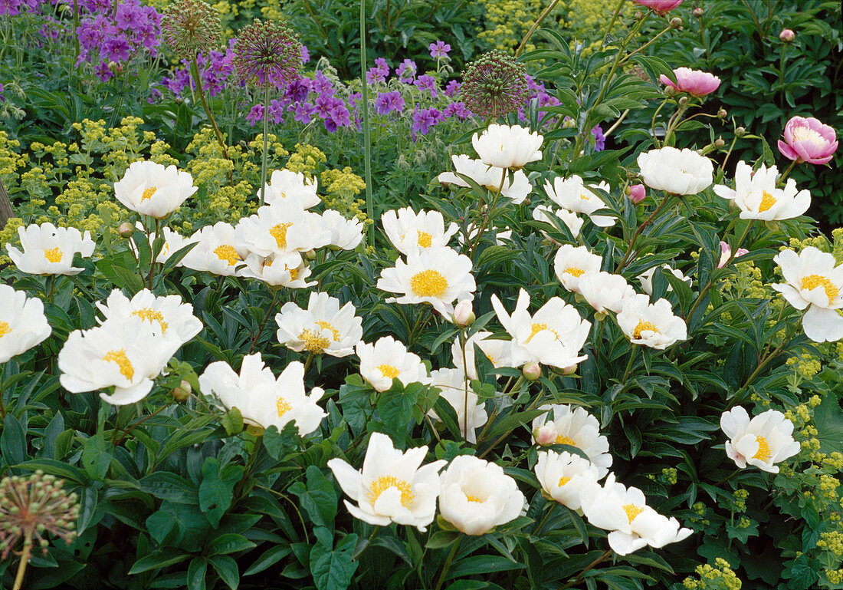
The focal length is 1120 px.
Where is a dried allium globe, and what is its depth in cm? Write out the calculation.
Location: (267, 54)
Endpoints: (234, 44), (301, 64)
Size in pixels = √((301 - 234)² + (64 - 44)²) = 70 px
True size ≈ 9.9 cm
Distance = focal length × true size / size in pixels = 1120 × 9.9 / 70 = 158.4 cm
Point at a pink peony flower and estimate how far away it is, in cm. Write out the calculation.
Location: (808, 141)
Endpoints: (779, 140), (836, 145)
Size in pixels = √((836 - 779)² + (145 - 140)²) = 57 px
True size ≈ 7.4 cm
Distance = focal length × true size / size in pixels = 1120 × 7.4 / 57 = 145.4 cm
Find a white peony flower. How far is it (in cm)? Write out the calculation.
Location: (264, 393)
Endpoints: (201, 375), (326, 413)
Size in pixels = √((326 - 201)² + (413 - 375)²) = 131 px
True size ≈ 11.7 cm
Distance = focal length × true size / size in pixels = 1120 × 11.7 / 131 = 100.0 cm
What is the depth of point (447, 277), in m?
1.161
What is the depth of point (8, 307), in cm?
102.7
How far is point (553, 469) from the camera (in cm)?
105.7
